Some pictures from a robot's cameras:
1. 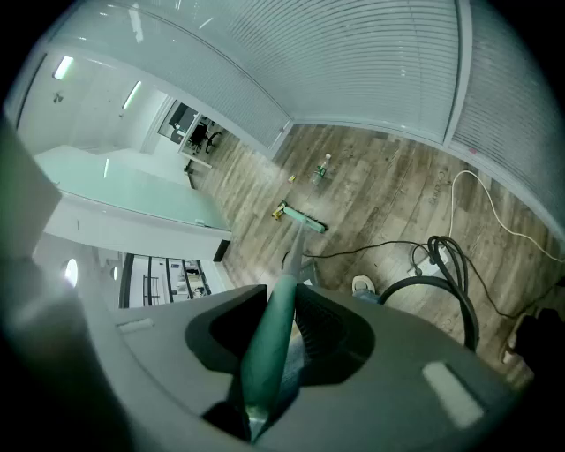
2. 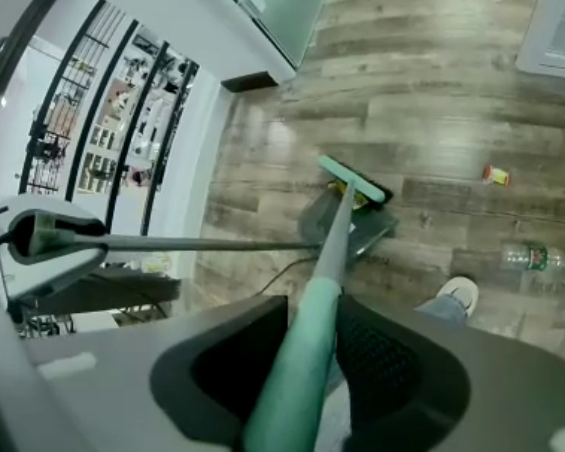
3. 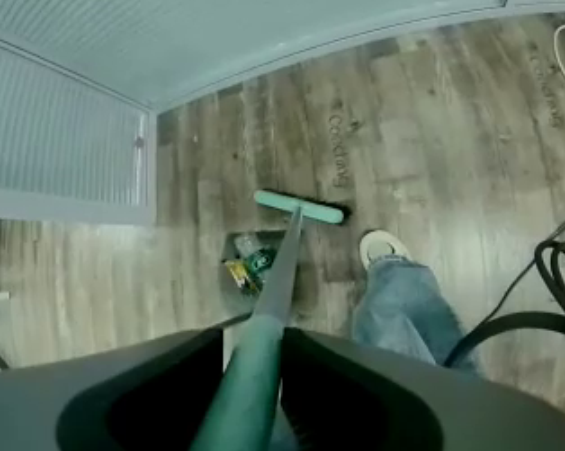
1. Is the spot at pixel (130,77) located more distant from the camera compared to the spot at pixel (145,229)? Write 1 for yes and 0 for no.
0
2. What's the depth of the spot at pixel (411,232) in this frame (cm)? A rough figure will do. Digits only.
65
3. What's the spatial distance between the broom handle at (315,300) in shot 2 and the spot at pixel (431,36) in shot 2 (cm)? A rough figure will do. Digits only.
100
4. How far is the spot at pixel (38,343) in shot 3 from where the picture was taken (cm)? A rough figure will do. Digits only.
135
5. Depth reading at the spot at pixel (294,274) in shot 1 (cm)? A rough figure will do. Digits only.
12
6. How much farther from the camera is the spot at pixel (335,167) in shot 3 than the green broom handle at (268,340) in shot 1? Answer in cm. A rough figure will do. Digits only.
66
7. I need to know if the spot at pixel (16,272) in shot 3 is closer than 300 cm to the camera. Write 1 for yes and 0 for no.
1
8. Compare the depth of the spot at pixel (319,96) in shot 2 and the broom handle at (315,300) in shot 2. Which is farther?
spot at pixel (319,96) in shot 2
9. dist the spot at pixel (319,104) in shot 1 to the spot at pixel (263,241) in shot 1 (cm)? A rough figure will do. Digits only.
118
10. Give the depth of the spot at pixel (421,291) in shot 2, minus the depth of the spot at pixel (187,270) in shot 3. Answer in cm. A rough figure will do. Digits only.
-31
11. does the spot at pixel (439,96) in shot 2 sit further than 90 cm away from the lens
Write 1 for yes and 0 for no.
0
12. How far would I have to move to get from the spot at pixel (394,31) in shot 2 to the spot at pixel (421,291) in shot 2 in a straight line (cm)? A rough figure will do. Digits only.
97
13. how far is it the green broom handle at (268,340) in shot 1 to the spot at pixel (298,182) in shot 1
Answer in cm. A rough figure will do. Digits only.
102
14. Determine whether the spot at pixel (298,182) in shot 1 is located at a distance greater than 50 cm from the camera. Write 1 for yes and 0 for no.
1
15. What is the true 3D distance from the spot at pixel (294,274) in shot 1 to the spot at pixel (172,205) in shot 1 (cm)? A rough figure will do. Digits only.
152
